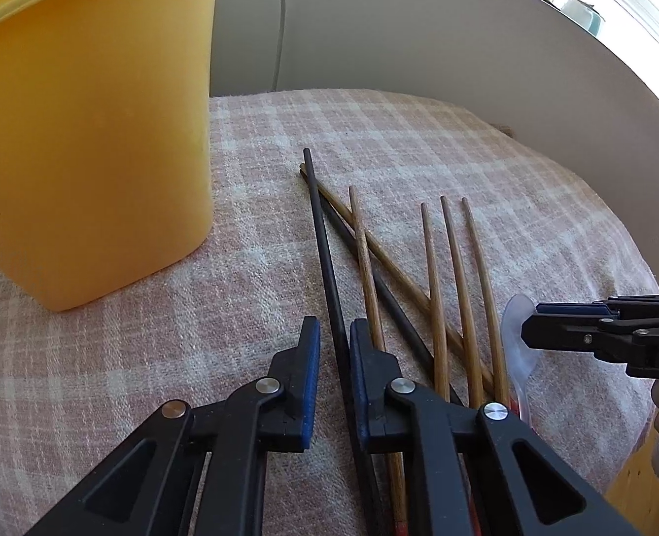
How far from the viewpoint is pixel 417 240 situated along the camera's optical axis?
0.577ft

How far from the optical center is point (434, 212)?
7.57 inches

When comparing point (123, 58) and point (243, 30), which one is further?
point (243, 30)

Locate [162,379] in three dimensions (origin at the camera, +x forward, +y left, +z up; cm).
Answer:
(11.0, 7.1, -4.9)

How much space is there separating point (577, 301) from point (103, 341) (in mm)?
299

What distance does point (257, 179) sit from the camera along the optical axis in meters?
0.180

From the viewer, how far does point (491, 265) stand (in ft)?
0.579

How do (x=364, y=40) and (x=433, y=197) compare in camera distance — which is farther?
(x=364, y=40)

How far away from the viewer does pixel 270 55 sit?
363 mm

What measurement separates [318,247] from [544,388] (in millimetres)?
157

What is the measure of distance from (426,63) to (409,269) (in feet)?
1.032

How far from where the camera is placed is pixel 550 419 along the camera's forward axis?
0.124 meters

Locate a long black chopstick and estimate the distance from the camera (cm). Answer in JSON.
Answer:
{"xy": [324, 239], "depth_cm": 16.0}

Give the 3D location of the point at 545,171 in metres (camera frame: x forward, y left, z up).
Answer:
(0.257, -0.235, 0.101)

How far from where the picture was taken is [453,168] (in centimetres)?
22.6

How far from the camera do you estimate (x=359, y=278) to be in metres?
0.155

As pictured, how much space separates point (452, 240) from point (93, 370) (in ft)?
0.683

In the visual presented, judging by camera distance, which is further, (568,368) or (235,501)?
(568,368)
